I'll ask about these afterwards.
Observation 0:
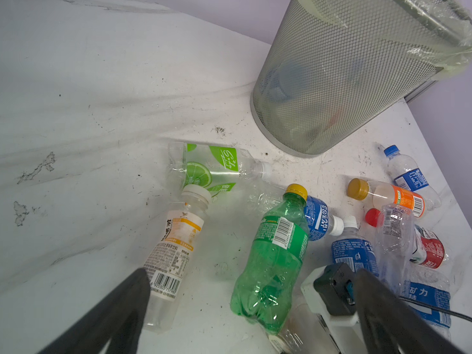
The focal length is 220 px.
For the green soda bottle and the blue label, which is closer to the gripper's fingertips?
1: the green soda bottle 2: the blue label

1: the green soda bottle

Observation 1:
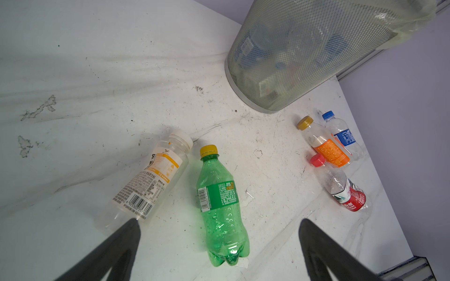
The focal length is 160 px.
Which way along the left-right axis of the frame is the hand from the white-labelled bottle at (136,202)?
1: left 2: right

2: right

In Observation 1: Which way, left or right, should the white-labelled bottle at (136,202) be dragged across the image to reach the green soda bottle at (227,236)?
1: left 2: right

2: right

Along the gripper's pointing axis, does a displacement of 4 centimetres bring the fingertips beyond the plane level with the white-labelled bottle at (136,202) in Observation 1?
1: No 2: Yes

1: No

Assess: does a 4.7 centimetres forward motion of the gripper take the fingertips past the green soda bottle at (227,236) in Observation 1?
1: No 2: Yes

1: No

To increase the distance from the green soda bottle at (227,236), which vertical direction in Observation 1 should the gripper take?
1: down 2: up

2: up

